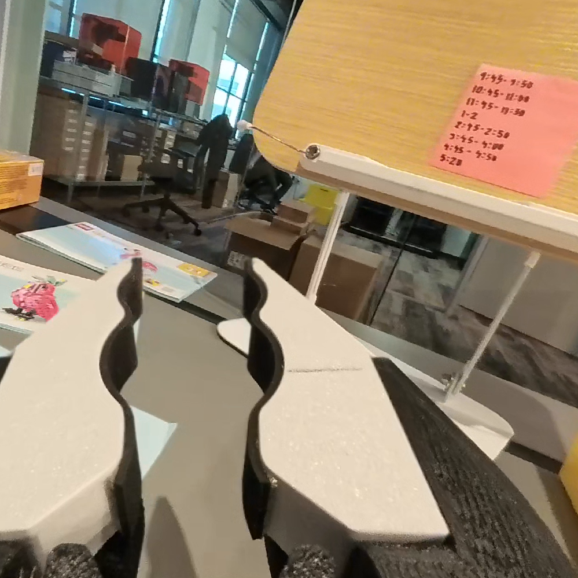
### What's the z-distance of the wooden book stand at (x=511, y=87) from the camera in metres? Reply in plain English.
From the lens, the wooden book stand at (x=511, y=87) is about 0.367 metres away.

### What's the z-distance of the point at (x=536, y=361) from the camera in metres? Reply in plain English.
From the lens, the point at (x=536, y=361) is about 3.487 metres away.

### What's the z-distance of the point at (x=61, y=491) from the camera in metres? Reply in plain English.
From the lens, the point at (x=61, y=491) is about 0.062 metres away.

